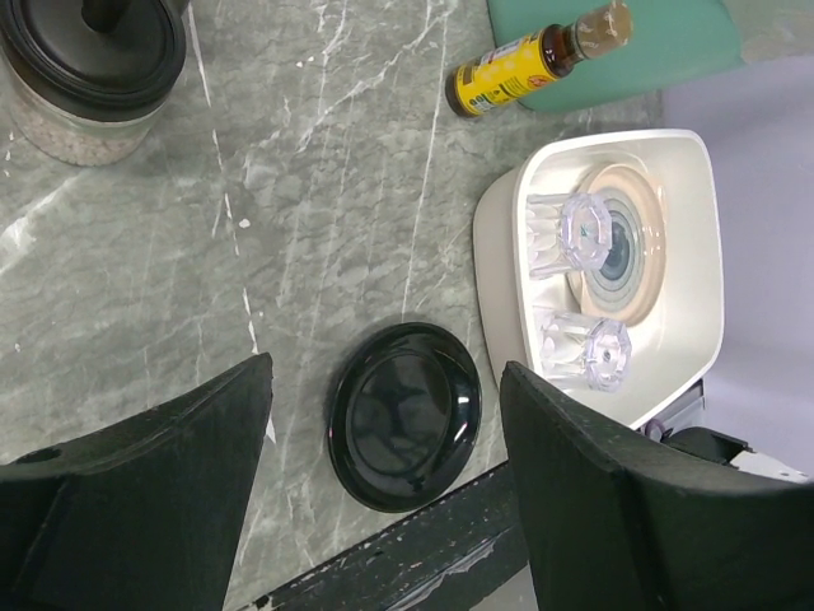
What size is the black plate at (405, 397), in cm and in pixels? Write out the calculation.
Physical span ≈ 14.8 cm
Edges: (404, 323), (404, 511)
Span in the image = 511 - 323 = 188 px
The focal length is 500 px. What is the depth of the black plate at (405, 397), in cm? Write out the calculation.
Distance from the camera = focal length · physical span / span in the image = 500 · 14.8 / 188 = 39.4 cm
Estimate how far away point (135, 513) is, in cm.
7.5
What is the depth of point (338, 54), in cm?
36.6
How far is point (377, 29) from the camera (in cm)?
38.5
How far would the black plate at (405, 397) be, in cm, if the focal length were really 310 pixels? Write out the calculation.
Distance from the camera = focal length · physical span / span in the image = 310 · 14.8 / 188 = 24.4 cm
